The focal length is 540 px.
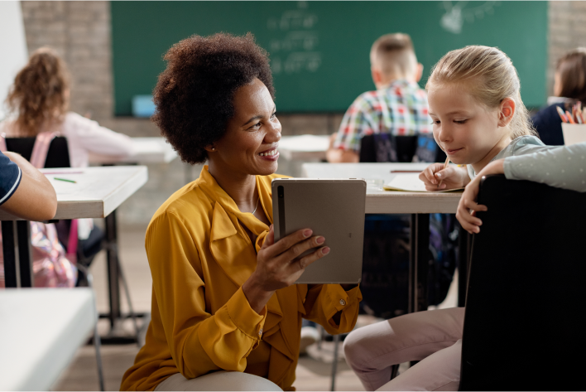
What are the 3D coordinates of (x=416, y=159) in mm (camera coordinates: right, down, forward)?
(479, -141, 2092)

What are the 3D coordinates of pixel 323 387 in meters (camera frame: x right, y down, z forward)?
(0.11, 0.70, 1.98)

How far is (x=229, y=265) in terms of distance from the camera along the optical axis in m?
1.02

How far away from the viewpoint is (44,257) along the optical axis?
6.19 feet

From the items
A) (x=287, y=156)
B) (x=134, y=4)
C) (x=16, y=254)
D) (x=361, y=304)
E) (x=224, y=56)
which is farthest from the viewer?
(x=134, y=4)

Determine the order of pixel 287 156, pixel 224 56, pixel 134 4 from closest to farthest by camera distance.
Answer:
pixel 224 56
pixel 287 156
pixel 134 4

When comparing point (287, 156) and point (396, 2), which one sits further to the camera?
point (396, 2)

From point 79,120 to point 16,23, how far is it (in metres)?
1.13

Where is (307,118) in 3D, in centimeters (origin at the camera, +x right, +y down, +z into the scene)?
(13, -68, 477)

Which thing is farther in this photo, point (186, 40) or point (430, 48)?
point (430, 48)

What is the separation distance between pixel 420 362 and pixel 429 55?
4.07m

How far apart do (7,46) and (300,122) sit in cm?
240

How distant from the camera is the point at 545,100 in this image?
4.77 m

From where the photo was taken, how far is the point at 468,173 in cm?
128

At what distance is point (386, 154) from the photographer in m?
2.10

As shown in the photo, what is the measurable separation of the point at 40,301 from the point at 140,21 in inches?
180

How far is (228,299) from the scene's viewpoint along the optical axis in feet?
3.36

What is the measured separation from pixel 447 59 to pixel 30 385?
1044 millimetres

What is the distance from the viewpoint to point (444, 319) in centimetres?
117

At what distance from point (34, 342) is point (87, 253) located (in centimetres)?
224

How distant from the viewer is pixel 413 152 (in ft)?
6.90

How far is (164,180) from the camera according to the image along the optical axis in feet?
15.7

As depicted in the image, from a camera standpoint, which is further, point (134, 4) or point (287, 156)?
point (134, 4)
